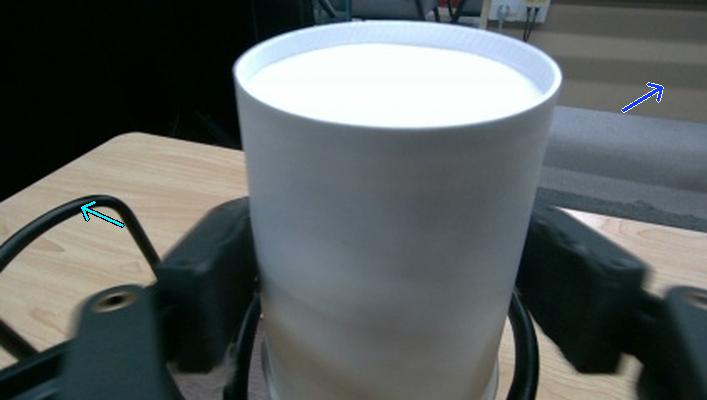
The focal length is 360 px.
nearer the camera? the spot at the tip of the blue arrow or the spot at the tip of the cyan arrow The spot at the tip of the cyan arrow
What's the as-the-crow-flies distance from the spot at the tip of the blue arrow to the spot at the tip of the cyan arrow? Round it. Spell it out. One hundred fifty-four centimetres
